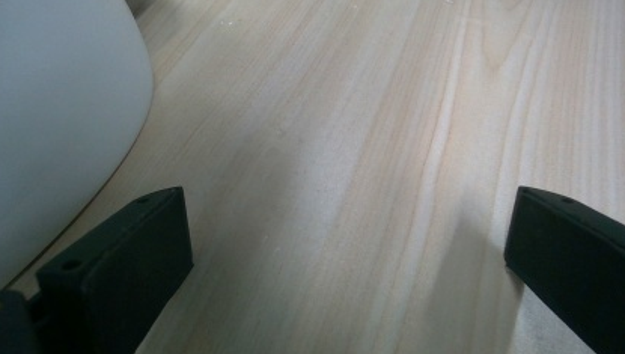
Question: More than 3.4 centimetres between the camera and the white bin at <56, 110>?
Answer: yes

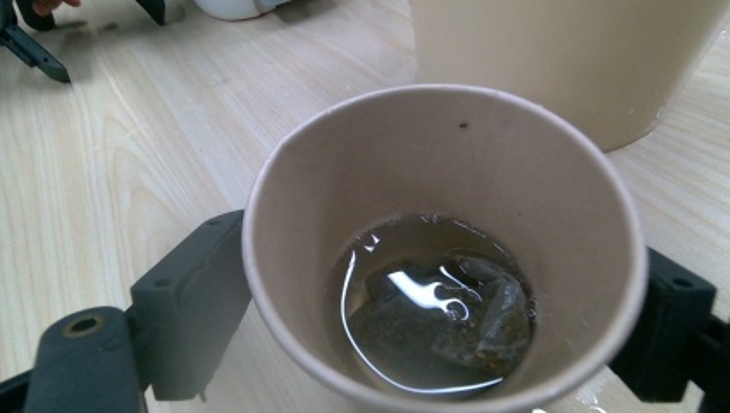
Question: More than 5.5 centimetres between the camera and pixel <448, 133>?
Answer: yes

